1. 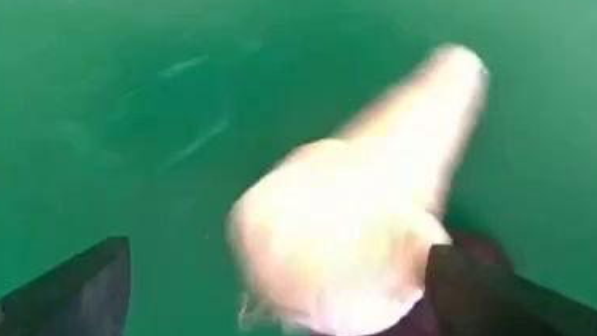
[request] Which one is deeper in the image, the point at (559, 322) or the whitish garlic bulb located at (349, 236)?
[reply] The whitish garlic bulb located at (349, 236) lies farther out.
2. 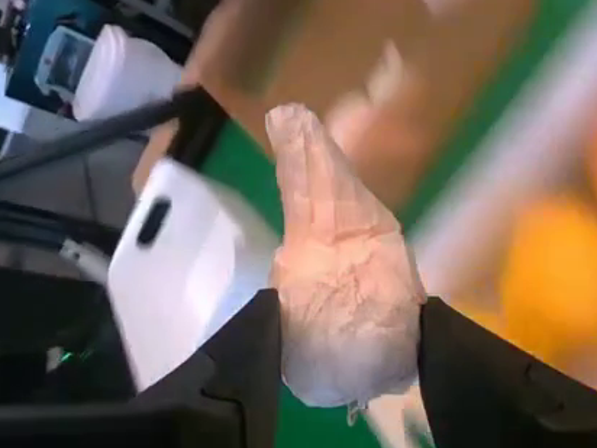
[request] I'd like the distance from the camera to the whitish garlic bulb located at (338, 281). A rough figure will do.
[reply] About 10cm from the camera.
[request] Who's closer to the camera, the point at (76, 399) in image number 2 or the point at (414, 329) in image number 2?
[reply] The point at (414, 329) in image number 2, I think.
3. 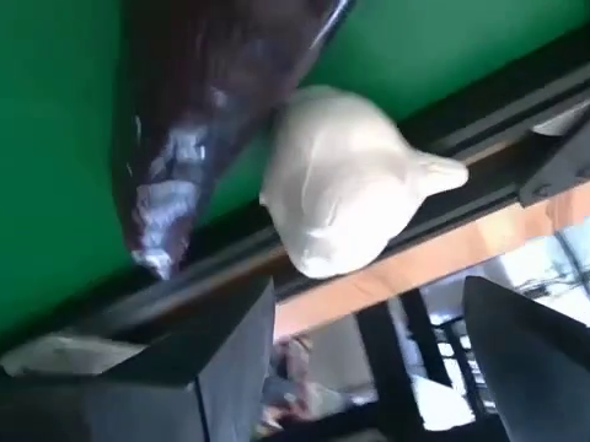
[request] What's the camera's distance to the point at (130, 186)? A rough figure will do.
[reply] I'd estimate 13cm.
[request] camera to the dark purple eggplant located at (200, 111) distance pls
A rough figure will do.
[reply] Looks like 10cm.
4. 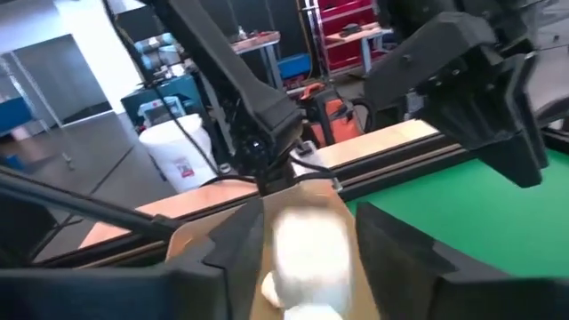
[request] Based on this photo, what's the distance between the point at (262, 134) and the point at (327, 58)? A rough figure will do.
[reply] 321cm
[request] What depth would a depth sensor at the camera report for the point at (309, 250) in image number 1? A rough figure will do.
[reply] Maybe 11cm.
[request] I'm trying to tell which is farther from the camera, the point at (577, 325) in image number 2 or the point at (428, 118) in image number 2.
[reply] The point at (428, 118) in image number 2 is farther.
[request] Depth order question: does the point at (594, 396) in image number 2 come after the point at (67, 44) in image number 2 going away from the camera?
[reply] no
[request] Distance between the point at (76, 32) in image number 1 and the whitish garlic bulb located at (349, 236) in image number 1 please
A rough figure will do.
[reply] That's roughly 8cm.
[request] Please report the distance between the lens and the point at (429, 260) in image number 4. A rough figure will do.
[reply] Estimated at 6cm.
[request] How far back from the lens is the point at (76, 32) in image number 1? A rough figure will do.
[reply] The camera is 12cm from the point at (76, 32) in image number 1.
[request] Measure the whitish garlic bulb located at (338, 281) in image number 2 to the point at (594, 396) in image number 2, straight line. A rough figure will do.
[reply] Straight line: 5cm.
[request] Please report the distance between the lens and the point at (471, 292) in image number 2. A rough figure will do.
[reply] That's 23cm.
